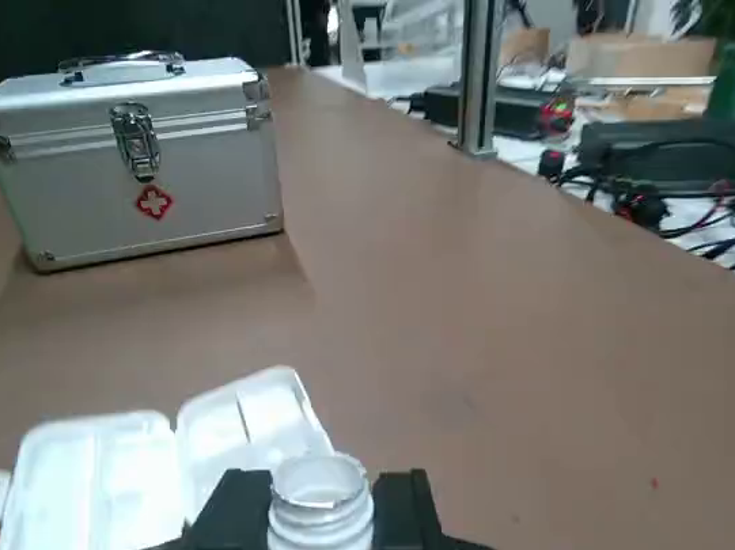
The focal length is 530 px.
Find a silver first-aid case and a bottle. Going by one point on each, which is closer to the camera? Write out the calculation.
Silver first-aid case: pixel (132, 155), depth: about 46.6 cm
Bottle: pixel (319, 535), depth: about 11.9 cm
Comparison: 11.9 < 46.6
Closer: bottle
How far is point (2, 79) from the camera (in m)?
1.46
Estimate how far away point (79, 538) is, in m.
0.24
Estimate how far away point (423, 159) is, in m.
0.77
